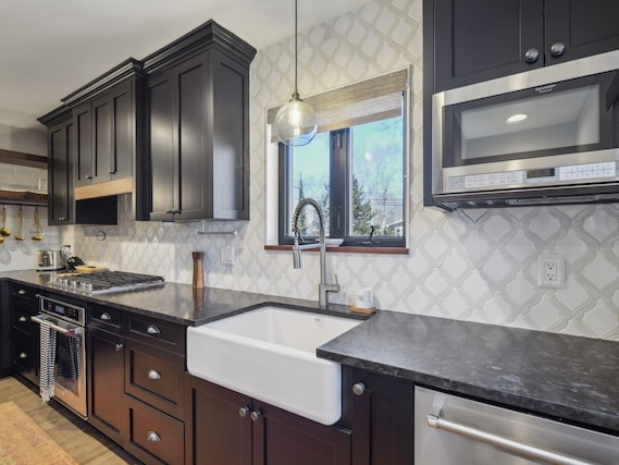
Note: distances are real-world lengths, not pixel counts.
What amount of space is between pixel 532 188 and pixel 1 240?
439 centimetres

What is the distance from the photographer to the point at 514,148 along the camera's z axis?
3.37ft

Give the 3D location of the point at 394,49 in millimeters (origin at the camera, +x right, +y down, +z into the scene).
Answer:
(422, -913, 1639)

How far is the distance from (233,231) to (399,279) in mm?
1166

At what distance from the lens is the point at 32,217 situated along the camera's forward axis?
3517 mm

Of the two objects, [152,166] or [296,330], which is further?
[152,166]

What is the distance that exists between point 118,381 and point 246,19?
219cm

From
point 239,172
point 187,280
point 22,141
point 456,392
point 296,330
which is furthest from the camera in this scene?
point 22,141

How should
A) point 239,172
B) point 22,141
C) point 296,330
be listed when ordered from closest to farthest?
point 296,330
point 239,172
point 22,141

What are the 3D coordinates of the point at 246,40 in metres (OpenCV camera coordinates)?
(-0.40, -1.21, 2.06)

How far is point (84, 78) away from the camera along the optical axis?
8.37 feet

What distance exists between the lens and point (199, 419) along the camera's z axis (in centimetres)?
146

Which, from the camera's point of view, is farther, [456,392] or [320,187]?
[320,187]

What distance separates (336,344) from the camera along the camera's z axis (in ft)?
3.69

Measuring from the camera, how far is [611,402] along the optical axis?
76 cm

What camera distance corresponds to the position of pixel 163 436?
5.29ft

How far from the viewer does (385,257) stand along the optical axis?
1.67 m

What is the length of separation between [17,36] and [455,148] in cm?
261

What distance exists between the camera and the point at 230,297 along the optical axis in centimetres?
197

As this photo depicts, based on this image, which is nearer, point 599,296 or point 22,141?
point 599,296

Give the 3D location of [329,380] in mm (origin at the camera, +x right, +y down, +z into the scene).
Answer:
(62, 475, 1049)

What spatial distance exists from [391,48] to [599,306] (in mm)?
1429

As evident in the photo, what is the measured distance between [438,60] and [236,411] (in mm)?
1542
